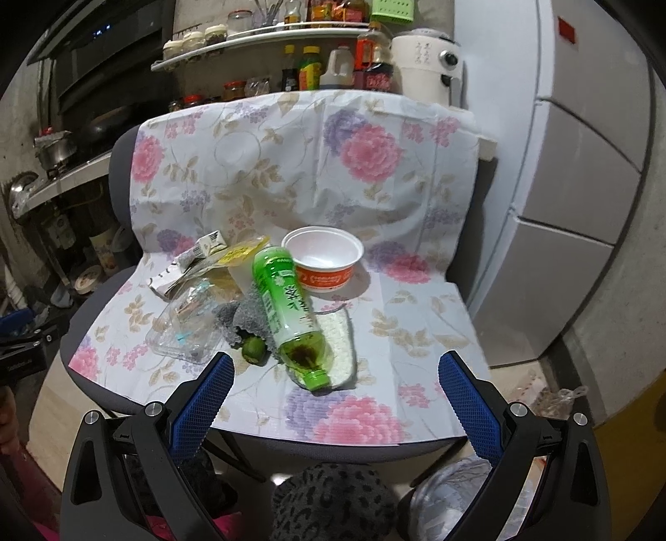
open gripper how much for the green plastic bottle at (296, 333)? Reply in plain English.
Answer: Around 5.8 cm across.
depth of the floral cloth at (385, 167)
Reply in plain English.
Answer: Around 43.3 cm.
